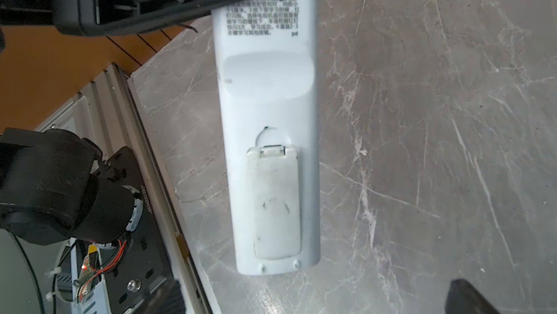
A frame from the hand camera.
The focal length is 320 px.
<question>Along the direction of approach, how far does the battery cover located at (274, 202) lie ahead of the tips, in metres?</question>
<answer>About 0.065 metres.</answer>
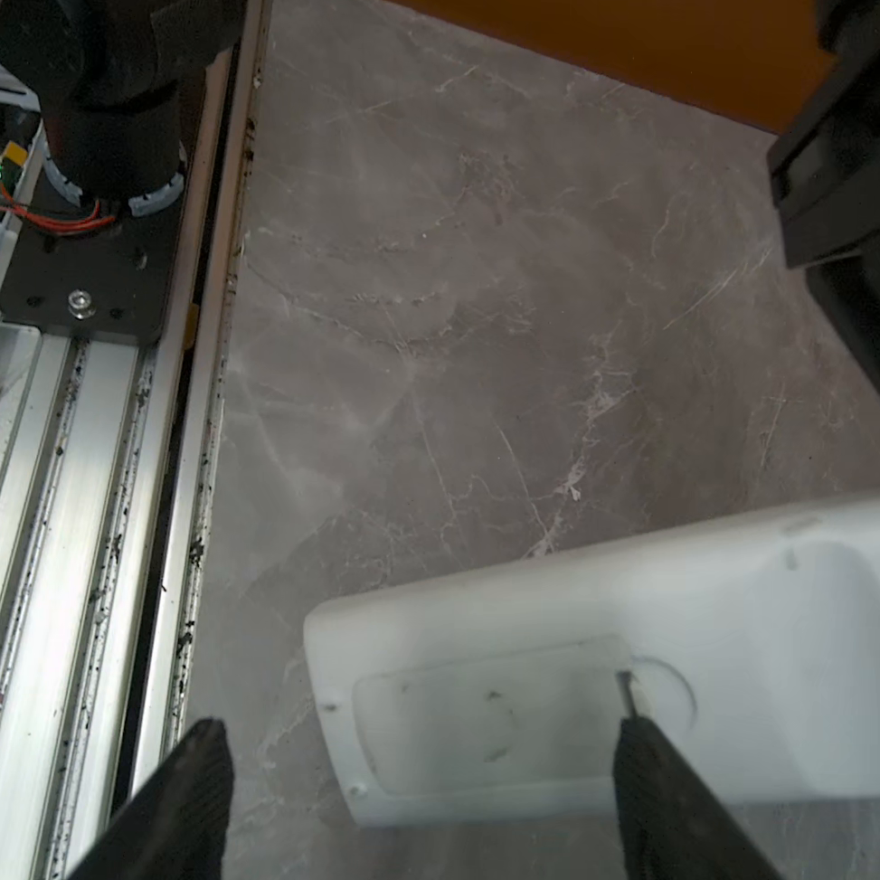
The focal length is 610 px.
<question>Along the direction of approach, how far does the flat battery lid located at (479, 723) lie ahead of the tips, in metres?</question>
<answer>About 0.020 metres.</answer>
